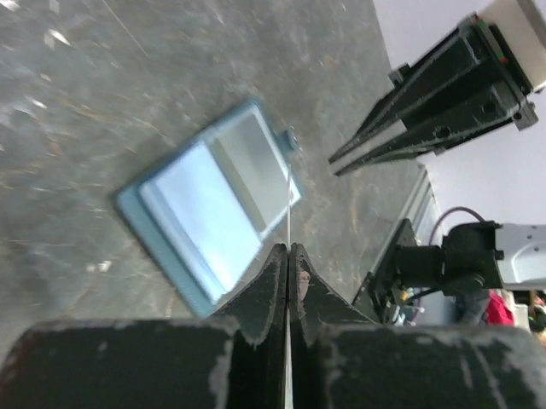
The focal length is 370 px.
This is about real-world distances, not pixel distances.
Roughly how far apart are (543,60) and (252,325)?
23.6 cm

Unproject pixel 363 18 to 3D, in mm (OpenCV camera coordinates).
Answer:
(146, -302, 587)

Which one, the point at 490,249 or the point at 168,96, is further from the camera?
the point at 490,249

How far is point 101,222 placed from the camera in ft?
0.700

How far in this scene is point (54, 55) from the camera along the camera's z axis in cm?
20.5

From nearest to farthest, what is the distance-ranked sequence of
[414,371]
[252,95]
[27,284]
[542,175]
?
[414,371], [27,284], [252,95], [542,175]

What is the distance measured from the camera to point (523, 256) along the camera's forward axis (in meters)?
0.422

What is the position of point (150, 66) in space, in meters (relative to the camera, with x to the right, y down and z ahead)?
(-0.082, -0.093, 0.253)

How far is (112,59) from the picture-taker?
0.231m

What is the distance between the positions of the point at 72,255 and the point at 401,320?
1.511 feet

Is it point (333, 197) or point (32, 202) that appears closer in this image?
point (32, 202)

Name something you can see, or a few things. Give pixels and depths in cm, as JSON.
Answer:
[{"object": "holder", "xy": [199, 213], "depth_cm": 25.4}]

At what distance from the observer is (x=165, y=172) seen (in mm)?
236

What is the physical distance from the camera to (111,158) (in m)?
0.223

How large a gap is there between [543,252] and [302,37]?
37.5cm

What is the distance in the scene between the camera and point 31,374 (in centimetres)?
3.2

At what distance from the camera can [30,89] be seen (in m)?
0.194

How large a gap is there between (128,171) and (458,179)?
27.57 inches
